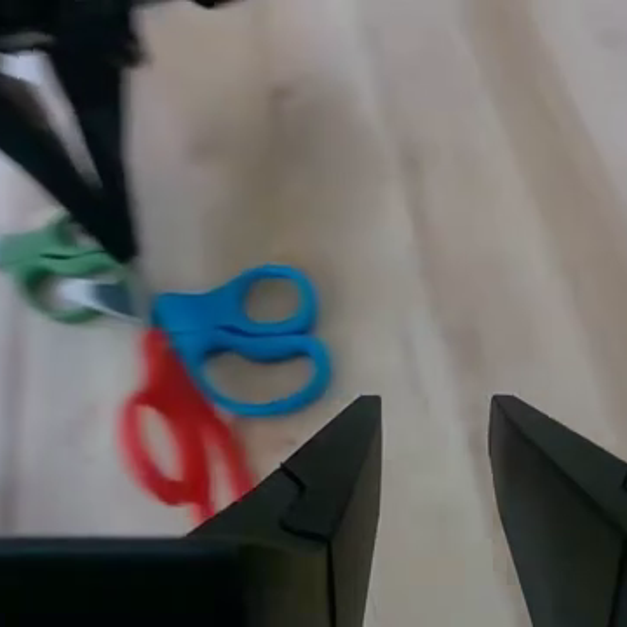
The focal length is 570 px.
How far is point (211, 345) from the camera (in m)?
0.209
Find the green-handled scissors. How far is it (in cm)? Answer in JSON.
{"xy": [39, 255], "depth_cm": 25.0}
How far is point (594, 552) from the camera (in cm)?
6.5
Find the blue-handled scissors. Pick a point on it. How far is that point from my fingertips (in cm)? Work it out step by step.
Where the fingertips would meet: at (438, 417), depth ≈ 11.0 cm
Blue-handled scissors: at (204, 321), depth ≈ 21.1 cm
Ahead = object depth − fingertip depth = 21.1 − 11.0 = 10.1 cm
Right of the fingertips ≈ -7.8 cm
Down from the fingertips ≈ -1.8 cm
Straight-line distance = √(ahead² + right² + down²) = √(10.1² + (-7.8)² + (-1.8)²) = 12.9 cm
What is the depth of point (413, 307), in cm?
19.9
